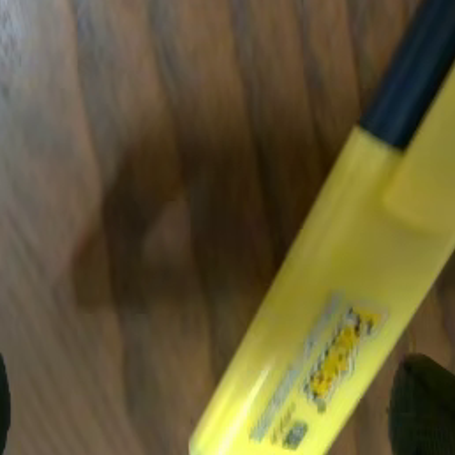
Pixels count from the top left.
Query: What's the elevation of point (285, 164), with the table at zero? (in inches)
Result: It's 0.0 in up.
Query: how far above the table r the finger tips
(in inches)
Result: The drop is 0.8 in.
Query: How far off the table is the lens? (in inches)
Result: It's 3.7 in up.
